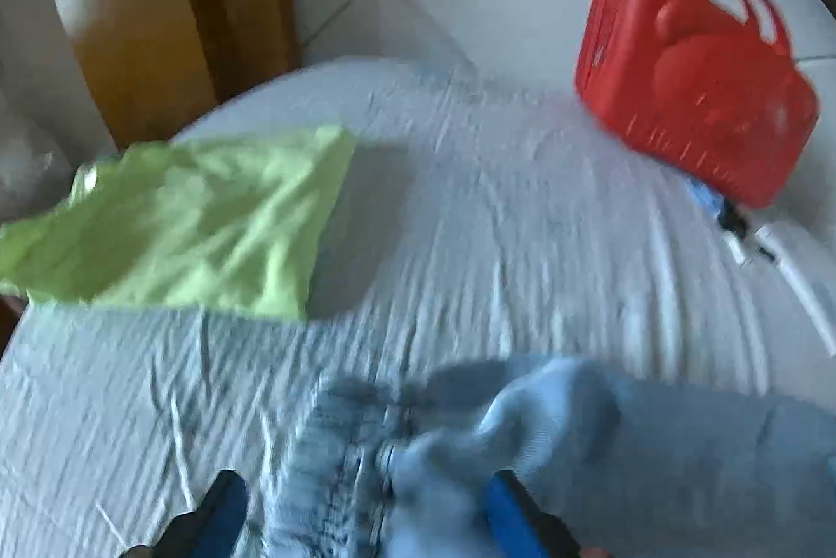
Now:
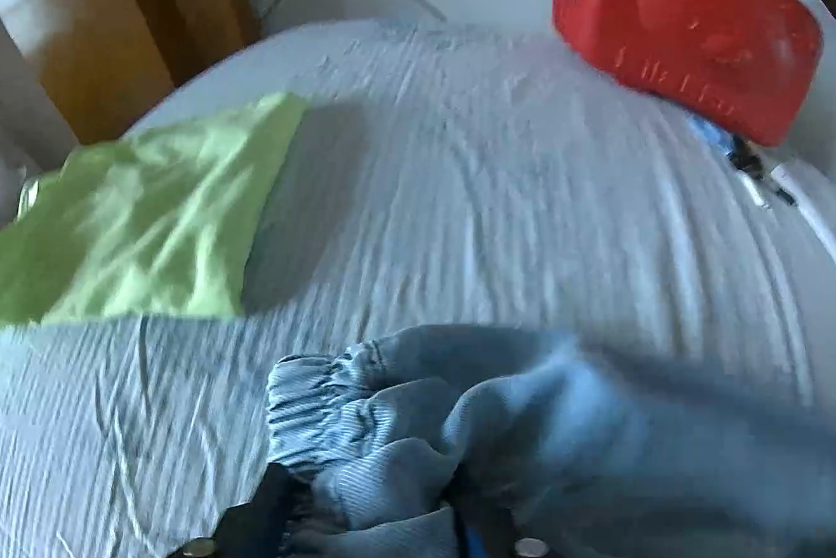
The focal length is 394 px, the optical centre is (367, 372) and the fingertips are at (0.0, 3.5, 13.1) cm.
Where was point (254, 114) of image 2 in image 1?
[314, 144]
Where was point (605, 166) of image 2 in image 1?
[610, 221]
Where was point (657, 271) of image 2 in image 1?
[644, 314]
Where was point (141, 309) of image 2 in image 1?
[207, 303]
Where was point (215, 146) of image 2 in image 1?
[280, 168]
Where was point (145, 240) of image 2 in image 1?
[215, 242]
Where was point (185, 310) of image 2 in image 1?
[254, 309]
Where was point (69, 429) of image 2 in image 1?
[119, 405]
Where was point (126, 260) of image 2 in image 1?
[195, 258]
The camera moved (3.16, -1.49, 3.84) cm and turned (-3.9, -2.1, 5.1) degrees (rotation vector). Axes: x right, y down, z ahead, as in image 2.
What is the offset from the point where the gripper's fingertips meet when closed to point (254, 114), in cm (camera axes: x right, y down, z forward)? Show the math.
Same point in image 1: (314, 144)
Lens distortion: too large to triangulate
Estimated depth ≈ 23.6 cm
Right of the camera ≈ -8.3 cm
Down from the camera ≈ -19.0 cm
From the fingertips = (right, down, depth) - fingertips = (-8.3, -19.0, 23.6) - (0.0, 3.5, 13.1) = (-8.3, -22.5, 10.5) cm
Between the fingers? no
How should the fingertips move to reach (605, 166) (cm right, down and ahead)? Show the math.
Same point in image 1: (610, 221)
Lens distortion: too large to triangulate
Estimated depth ≈ 19.9 cm
Right of the camera ≈ 15.8 cm
Down from the camera ≈ -13.7 cm
From the fingertips = (right, down, depth) - fingertips = (15.8, -13.7, 19.9) - (0.0, 3.5, 13.1) = (15.8, -17.2, 6.8) cm
Between the fingers? no
